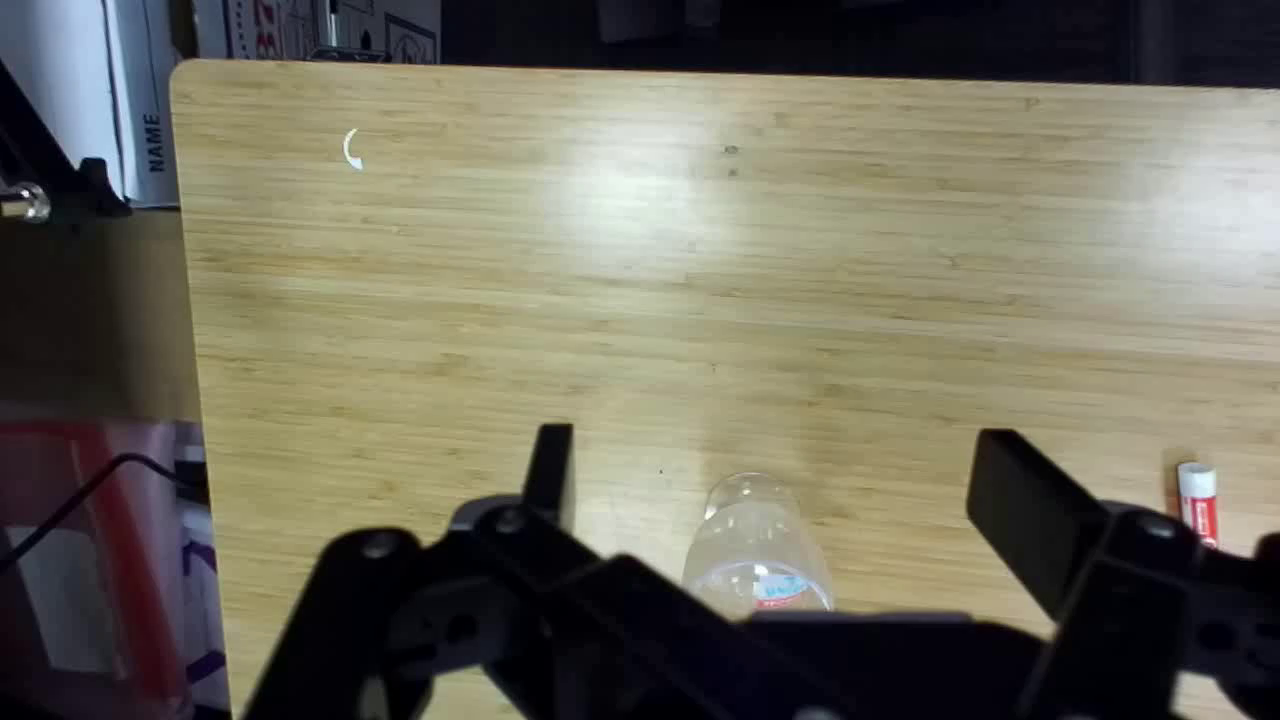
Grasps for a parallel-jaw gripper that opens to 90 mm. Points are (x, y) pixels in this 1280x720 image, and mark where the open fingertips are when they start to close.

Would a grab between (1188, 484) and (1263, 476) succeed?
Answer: No

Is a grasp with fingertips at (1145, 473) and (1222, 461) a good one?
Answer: Yes

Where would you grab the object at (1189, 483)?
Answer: [[1151, 489], [1219, 482]]

